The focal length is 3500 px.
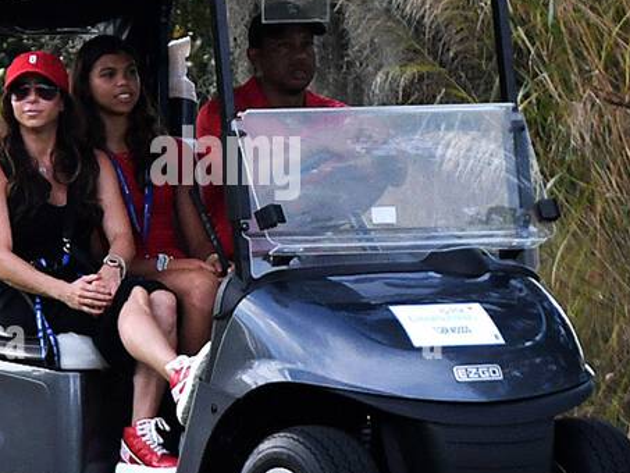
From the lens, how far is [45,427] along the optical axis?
11405 millimetres

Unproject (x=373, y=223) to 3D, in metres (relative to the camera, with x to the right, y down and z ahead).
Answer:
(0.19, -0.04, 11.36)

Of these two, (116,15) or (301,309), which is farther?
(116,15)

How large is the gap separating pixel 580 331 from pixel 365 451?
4.96 m

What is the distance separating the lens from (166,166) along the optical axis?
11678mm

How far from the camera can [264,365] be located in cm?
1073

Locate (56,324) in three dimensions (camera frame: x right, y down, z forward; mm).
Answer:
(-843, 288, 11397)

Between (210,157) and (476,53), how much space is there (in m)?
5.42

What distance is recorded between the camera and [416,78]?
16.9 meters

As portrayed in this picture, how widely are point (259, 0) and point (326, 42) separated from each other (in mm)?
2797

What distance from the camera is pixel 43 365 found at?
11435mm

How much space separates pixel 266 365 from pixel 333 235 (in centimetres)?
69

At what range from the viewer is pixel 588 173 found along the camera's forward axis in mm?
15559

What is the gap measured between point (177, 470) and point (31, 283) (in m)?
0.81

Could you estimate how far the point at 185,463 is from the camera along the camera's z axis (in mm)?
10979

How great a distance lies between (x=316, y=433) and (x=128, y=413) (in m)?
1.04

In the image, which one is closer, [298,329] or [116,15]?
[298,329]

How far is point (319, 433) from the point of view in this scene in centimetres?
1062

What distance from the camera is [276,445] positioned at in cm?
1066

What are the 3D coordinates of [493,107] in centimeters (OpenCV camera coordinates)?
(59, -43, 1160)
